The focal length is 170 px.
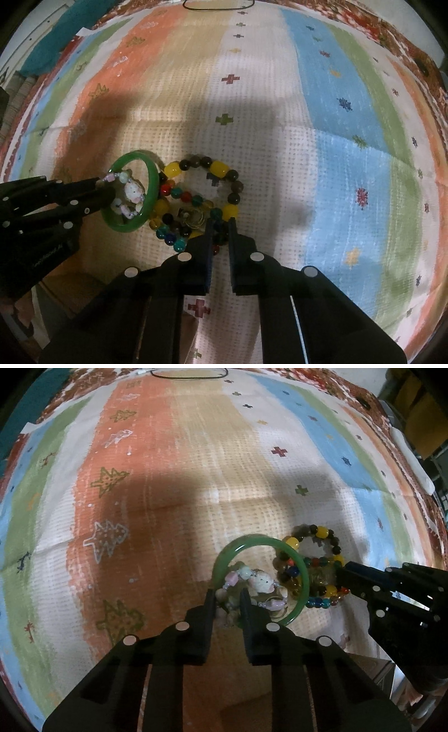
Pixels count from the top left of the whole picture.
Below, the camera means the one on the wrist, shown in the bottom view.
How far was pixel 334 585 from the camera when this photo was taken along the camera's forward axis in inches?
5.52

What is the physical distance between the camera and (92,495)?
0.119 m

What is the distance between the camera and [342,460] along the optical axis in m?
0.199

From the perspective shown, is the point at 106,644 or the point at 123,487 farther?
the point at 123,487

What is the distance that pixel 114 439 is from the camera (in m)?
0.139

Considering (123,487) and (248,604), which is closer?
(248,604)

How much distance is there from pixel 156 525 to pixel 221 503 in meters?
0.056

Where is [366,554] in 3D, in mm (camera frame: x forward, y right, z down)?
(159, 170, 2)

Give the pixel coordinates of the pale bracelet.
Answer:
(253, 589)

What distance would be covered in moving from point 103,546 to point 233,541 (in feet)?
0.348

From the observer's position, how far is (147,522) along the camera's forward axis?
0.409 feet

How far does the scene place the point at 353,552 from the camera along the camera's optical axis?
155 mm

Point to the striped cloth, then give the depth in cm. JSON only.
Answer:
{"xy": [196, 460], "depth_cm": 14.8}

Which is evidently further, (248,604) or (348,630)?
(348,630)

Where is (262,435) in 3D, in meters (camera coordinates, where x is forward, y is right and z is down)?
(0.175, 0.044, -0.145)

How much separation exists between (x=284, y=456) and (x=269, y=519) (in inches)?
3.65

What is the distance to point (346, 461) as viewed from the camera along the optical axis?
201mm

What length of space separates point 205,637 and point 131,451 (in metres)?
0.184

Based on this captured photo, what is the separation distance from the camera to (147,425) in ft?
0.496
